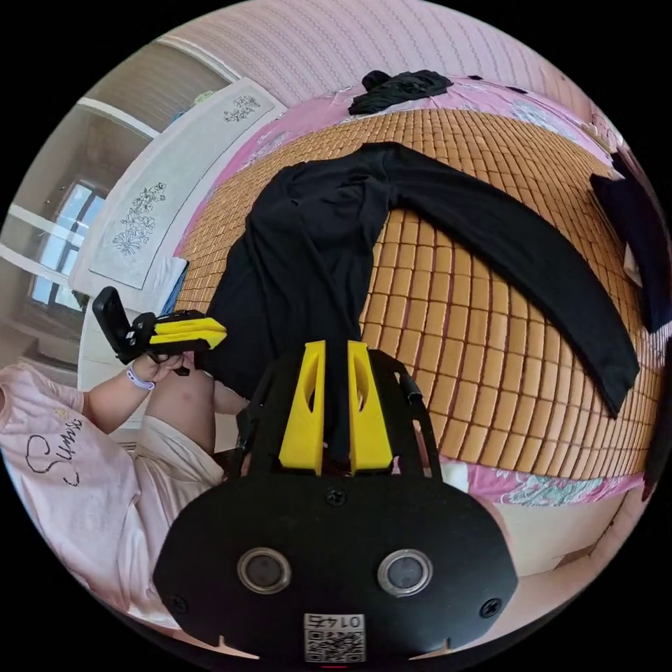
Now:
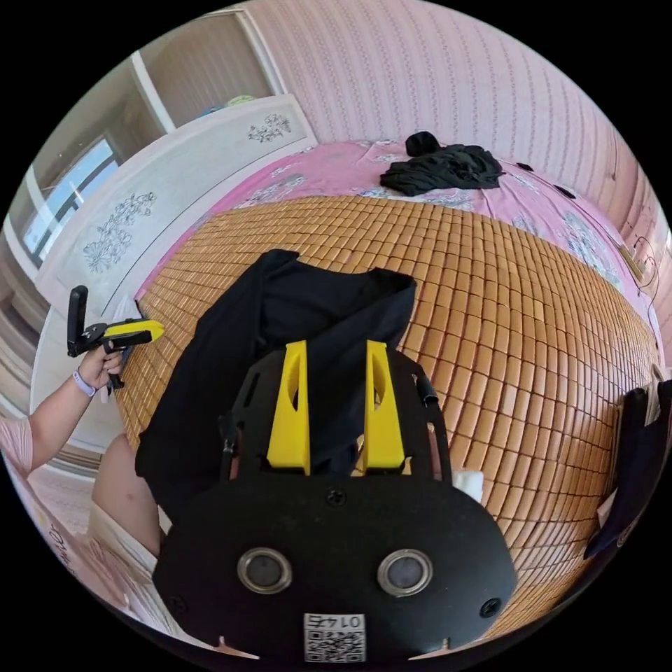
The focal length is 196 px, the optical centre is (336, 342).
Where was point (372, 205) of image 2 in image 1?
[347, 126]
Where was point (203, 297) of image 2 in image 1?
[238, 217]
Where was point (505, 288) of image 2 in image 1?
[449, 134]
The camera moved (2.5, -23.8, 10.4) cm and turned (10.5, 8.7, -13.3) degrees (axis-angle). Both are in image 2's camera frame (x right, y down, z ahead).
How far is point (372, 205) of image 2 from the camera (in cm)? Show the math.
Match in image 1: (347, 126)
Lens distortion: too large to triangulate
Depth by eye ~ 39.7 cm
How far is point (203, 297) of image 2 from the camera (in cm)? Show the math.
Match in image 1: (238, 217)
Lens distortion: too large to triangulate
Depth by eye ~ 37.4 cm
